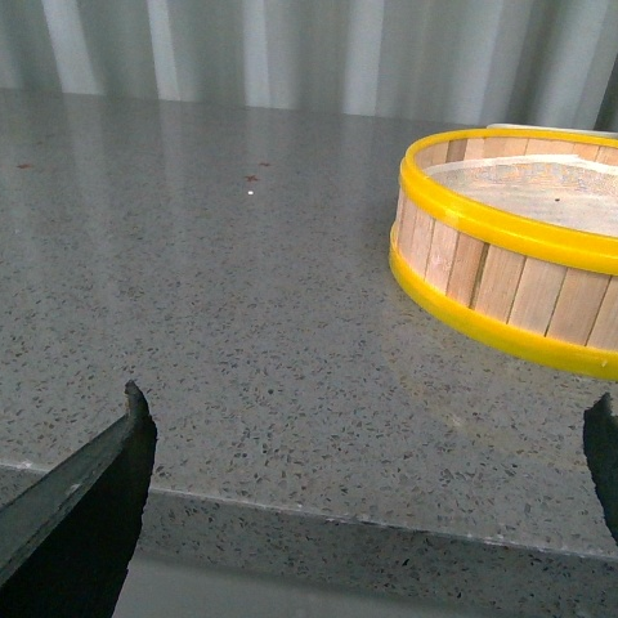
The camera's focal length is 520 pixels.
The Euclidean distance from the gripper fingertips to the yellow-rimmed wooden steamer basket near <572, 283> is 0.16 metres.
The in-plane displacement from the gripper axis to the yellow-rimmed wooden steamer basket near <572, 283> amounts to 0.10 metres right and 0.03 metres down.
